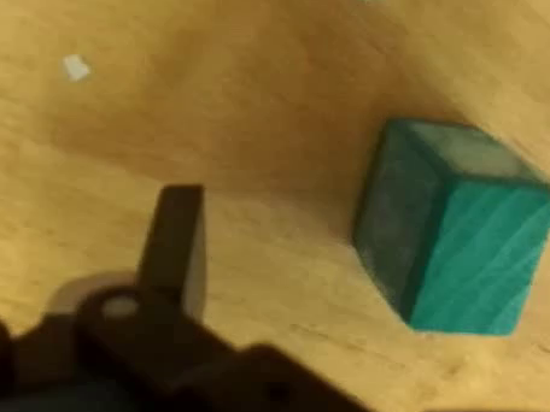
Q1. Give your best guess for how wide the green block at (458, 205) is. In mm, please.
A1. 40 millimeters

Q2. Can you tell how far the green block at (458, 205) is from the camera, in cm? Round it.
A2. 16 centimeters

